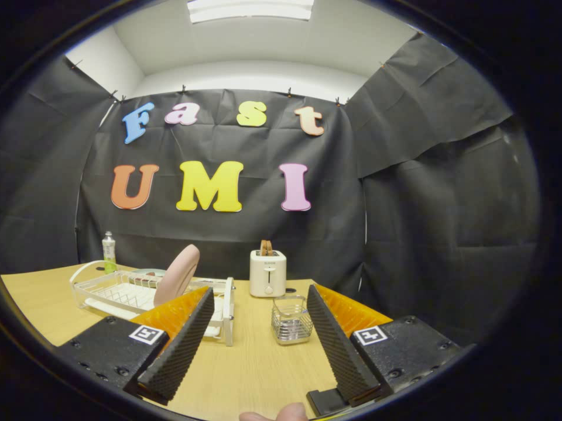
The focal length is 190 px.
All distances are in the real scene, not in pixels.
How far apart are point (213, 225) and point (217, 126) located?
0.668 m

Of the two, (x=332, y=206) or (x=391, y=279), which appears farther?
(x=332, y=206)

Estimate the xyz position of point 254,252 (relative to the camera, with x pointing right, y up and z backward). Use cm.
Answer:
(-10.1, -18.7, -70.5)

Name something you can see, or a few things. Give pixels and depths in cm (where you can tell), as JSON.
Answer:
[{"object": "small wire basket", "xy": [291, 319]}, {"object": "white toaster", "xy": [267, 272], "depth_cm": 58.8}, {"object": "pink plate", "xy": [178, 272]}, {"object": "greenish dish", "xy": [147, 271], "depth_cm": 66.0}, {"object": "green-capped bottle", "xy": [109, 251], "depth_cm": 51.3}, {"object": "white dish rack", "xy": [118, 292], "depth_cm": 36.1}]

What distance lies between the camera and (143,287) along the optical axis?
17.72 inches

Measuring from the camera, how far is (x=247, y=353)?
243mm

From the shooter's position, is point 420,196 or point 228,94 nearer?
point 420,196

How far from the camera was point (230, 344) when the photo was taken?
0.264m

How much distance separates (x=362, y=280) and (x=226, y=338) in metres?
0.935

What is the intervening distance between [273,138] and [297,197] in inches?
16.86

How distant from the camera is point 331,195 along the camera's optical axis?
1.051 m

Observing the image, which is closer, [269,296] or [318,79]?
[269,296]

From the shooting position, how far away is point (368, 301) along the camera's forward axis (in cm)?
86.2

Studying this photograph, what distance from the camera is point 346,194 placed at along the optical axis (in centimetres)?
104.2

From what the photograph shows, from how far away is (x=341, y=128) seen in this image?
1.113 meters

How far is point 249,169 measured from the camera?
0.973 m

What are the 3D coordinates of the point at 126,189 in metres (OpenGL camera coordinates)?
(-0.866, 0.149, -0.796)

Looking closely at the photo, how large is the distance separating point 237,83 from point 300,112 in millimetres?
586
